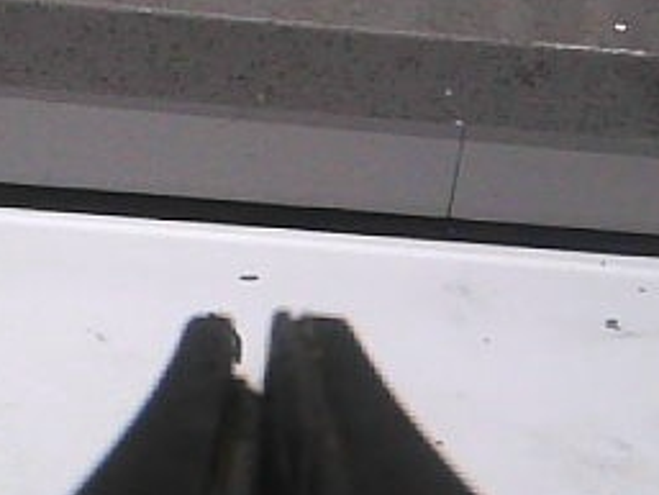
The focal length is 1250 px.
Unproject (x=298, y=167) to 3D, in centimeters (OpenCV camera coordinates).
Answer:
(-1.3, -3.4, 54.3)

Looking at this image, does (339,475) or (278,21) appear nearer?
(339,475)

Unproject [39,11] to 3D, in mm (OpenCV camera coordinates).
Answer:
(-117, -95, 499)

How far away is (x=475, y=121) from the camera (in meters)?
0.53

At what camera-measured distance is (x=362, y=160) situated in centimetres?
54.1

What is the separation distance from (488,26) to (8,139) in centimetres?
21.0

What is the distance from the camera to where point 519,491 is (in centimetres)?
41.6

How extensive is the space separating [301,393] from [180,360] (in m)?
0.01

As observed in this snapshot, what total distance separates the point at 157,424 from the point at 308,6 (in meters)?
0.44

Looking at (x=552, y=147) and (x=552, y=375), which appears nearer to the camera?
(x=552, y=375)

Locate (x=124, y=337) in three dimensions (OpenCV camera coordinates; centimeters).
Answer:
(-7.5, 3.3, 46.4)

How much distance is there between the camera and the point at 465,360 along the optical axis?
47.8 cm

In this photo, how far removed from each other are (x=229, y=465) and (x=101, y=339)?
0.37 metres

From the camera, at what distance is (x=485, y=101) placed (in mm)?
526

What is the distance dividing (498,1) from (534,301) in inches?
5.42

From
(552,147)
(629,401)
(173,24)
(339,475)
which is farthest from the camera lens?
(552,147)

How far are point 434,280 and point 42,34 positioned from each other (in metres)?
0.19

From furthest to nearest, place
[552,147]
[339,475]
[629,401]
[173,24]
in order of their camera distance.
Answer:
[552,147] → [173,24] → [629,401] → [339,475]

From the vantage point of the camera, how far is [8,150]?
0.53m

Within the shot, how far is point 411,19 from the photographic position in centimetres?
52.6

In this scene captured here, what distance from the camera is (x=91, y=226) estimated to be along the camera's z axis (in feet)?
1.75

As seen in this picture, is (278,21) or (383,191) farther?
(383,191)

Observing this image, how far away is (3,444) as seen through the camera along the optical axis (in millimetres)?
404
